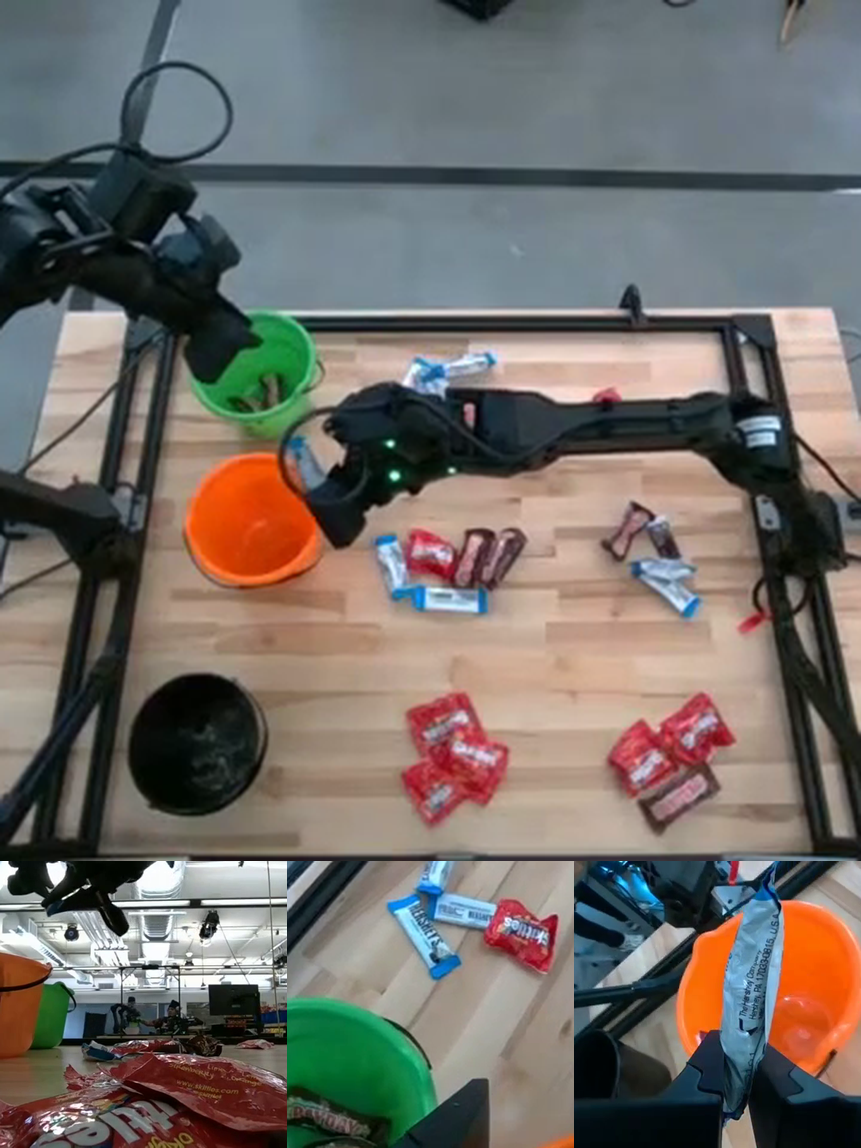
### What is the true 3D distance from the spot at [404, 1110] to the spot at [351, 1072] (cm)? Answer in JSON.
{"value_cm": 5.7}

### What is the true 3D distance from the spot at [550, 1082] to the spot at [400, 889] (cm)? Answer in JSON.
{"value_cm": 26.0}

### What's the z-distance of the spot at [550, 1082] from the camera (cm)? Answer in JSON.
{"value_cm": 43.3}

### Check whether the distance from the camera to the spot at [404, 1110] exceeds 30 cm. Answer in JSON.
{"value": true}

### Find the depth of the spot at [505, 1048]. Report lengths in cm. Answer in JSON.
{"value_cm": 43.9}

### Which of the two, the spot at [351, 1072] or the spot at [400, 889], is further from the camera? Answer in JSON.
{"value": "spot at [400, 889]"}

### From the camera, how far is the spot at [359, 1011] (cm)? Answer in JSON.
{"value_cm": 30.1}

